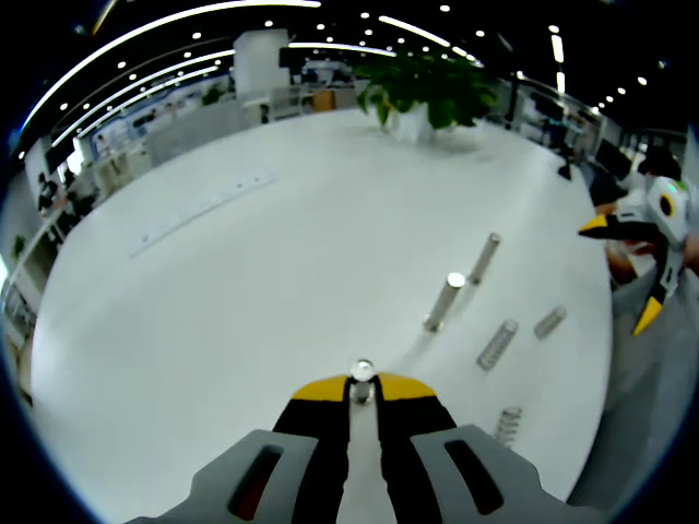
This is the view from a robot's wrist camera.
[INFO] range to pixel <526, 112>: 297.9 cm
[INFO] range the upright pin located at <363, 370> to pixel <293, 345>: 9.0 cm
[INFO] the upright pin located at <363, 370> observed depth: 9.8 cm
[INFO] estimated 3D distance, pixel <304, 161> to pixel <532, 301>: 45.9 cm
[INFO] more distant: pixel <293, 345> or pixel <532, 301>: pixel <532, 301>
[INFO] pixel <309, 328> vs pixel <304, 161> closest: pixel <309, 328>
